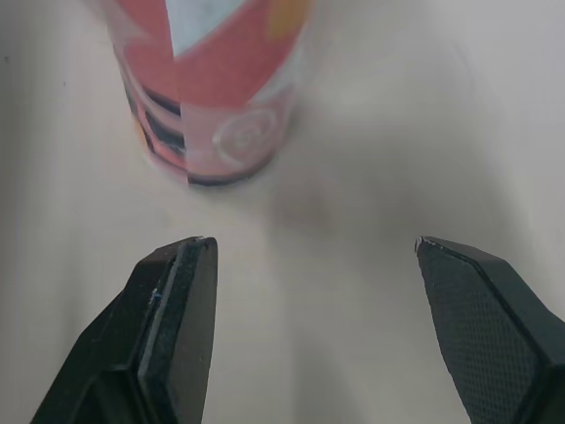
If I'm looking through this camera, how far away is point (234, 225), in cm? 14.9
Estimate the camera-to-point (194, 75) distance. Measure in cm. 9.8
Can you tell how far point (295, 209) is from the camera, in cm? 15.5
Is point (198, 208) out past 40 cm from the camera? nope
